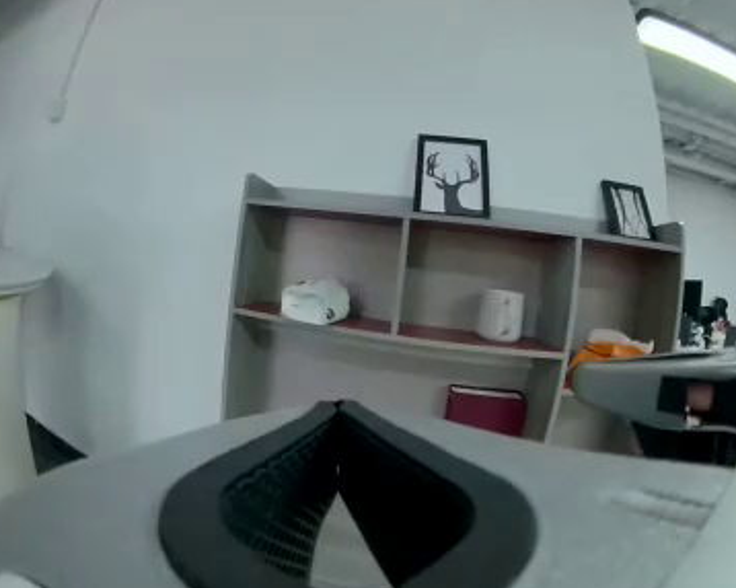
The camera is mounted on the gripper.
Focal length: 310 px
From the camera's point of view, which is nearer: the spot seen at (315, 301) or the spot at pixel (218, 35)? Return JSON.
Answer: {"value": "spot seen at (315, 301)"}
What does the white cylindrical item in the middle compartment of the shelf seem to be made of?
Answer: Ceramic or plastic
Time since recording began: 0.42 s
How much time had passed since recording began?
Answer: 0.42 seconds had passed since recording began.
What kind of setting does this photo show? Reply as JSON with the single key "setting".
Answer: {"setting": "indoor room, like an office or lab"}
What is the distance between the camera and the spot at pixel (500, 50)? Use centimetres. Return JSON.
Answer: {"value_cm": 59.6}
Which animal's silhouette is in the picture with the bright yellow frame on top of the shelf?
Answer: The frame is black, not yellow, and the silhouette in it is a deer with antlers.
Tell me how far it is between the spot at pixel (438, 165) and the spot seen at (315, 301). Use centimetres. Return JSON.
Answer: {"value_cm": 38.0}
